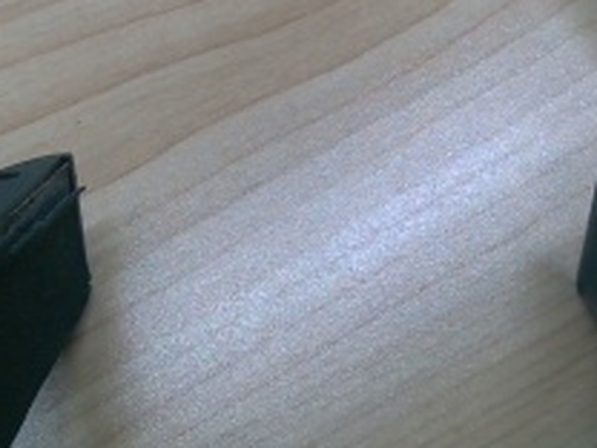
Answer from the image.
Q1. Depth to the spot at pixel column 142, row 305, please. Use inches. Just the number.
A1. 4.1

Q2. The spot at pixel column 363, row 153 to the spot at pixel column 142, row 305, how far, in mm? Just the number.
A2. 48

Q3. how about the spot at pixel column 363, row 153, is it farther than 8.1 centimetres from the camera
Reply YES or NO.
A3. YES

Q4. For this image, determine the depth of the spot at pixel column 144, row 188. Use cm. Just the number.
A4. 11.1

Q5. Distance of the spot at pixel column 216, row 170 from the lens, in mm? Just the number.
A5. 113

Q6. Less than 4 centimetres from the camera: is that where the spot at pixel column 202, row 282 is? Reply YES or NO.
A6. NO

